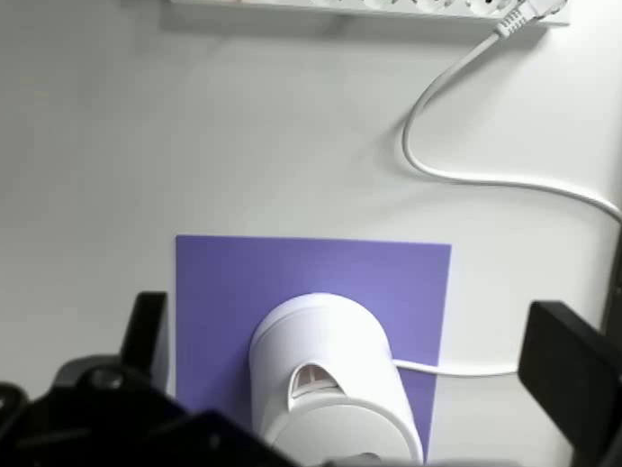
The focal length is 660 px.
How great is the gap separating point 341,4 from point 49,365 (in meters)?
0.441

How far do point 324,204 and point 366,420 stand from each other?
21.6 cm

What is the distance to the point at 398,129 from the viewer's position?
605mm

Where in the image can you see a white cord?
(408, 151)

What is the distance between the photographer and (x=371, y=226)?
0.627m

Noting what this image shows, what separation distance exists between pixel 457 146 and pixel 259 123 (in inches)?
7.00

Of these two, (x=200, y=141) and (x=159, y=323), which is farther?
(x=200, y=141)

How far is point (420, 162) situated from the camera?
61.5cm

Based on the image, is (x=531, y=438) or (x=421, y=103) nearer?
(x=421, y=103)

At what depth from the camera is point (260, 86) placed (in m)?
0.586

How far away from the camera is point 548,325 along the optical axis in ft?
0.516

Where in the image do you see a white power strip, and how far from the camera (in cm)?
(371,10), 54.4 cm

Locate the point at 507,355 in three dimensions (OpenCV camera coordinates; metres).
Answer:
(0.188, 0.119, 0.671)

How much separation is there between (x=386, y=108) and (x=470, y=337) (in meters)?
0.237

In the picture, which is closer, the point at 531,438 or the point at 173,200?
the point at 173,200

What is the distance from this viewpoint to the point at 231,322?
64.2 centimetres

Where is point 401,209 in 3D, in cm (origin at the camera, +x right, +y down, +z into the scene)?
(8.1, -2.2, 62.5)

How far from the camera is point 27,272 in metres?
0.615

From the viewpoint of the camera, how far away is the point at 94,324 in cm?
63.3
